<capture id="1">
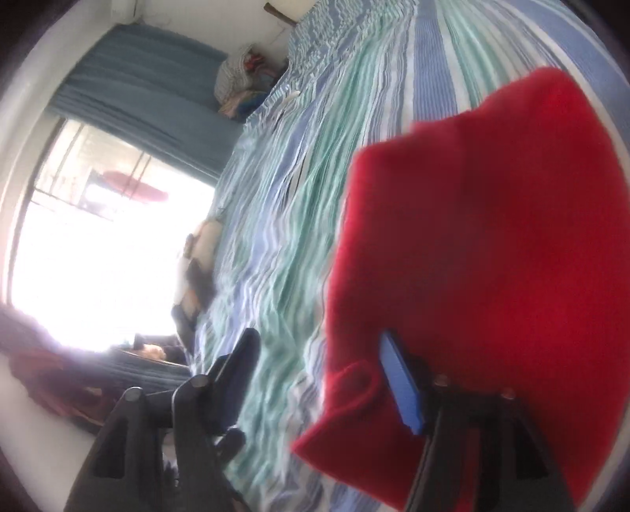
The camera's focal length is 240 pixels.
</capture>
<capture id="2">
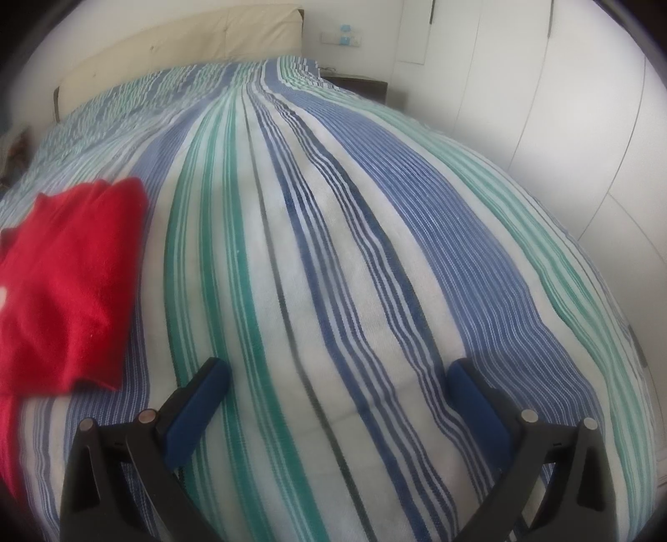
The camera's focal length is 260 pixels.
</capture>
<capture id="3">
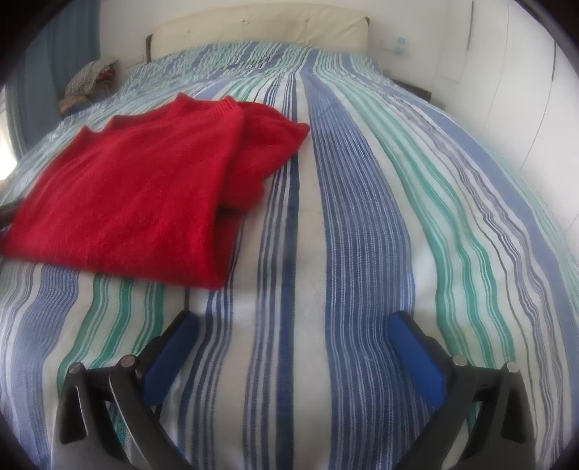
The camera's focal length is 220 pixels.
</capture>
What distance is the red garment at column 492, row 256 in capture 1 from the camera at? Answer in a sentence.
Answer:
It's roughly 10 centimeters from the lens.
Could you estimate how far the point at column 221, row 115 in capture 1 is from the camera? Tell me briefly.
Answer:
147 centimeters.
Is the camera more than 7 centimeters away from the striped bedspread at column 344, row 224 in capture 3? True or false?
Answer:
True
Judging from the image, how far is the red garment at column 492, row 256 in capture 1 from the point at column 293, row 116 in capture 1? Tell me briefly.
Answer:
Looks like 55 centimeters.
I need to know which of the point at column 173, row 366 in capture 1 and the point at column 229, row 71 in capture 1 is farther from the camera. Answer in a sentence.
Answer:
The more distant is the point at column 173, row 366 in capture 1.
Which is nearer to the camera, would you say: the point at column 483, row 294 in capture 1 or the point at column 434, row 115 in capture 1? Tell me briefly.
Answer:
Looks like the point at column 483, row 294 in capture 1.
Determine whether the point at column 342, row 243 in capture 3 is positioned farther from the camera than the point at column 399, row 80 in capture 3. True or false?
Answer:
False
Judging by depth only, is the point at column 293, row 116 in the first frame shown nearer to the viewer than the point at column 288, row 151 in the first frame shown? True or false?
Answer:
False
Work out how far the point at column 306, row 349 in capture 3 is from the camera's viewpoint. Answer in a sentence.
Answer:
It's about 8 centimeters away.
